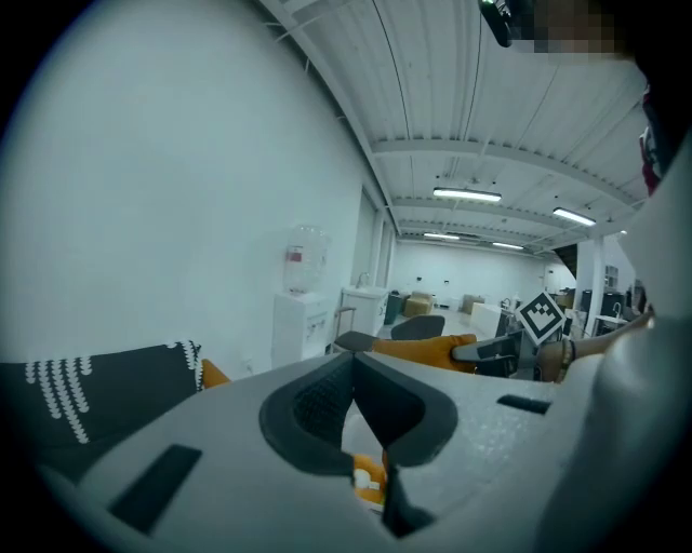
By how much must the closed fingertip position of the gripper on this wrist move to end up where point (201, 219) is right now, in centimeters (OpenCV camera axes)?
(-65.1, -29.0, 44.4)

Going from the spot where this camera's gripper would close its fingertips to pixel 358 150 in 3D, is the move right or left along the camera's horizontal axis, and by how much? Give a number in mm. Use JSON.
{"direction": "right", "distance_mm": 136}

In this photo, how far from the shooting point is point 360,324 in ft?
6.47

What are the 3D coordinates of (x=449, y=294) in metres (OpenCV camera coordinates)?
(3.135, 0.648, 4.575)

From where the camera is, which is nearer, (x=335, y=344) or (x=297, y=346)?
(x=297, y=346)

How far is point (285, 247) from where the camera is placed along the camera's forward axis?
107.7 cm

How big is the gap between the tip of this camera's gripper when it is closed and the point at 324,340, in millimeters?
1160

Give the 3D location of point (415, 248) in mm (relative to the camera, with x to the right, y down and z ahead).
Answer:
(2177, -795, 5008)

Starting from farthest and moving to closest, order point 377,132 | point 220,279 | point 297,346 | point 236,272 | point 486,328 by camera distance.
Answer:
point 486,328, point 377,132, point 297,346, point 236,272, point 220,279

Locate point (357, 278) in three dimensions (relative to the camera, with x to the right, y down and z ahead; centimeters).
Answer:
(17.2, 8.6, 304.8)

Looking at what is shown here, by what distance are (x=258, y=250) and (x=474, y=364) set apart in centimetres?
102.3

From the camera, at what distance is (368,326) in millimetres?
1945

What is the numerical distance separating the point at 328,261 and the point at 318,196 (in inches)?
25.02

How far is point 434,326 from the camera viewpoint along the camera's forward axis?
3.558 feet

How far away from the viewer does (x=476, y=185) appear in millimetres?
2255

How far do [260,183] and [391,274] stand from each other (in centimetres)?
496.5

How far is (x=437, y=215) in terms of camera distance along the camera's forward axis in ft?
12.50

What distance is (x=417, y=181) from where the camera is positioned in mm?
2675

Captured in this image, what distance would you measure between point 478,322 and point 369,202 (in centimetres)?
370.9

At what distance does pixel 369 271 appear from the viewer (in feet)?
12.01

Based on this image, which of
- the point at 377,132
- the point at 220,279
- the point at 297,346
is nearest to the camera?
the point at 220,279

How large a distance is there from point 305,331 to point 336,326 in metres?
1.14

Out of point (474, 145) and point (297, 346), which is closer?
point (297, 346)

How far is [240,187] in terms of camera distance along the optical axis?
69.7cm

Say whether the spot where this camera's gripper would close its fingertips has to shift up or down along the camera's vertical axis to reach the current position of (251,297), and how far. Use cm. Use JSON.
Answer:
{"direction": "down", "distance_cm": 8.6}

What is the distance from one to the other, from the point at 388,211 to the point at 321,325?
3793mm

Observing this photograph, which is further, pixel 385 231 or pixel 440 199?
pixel 385 231
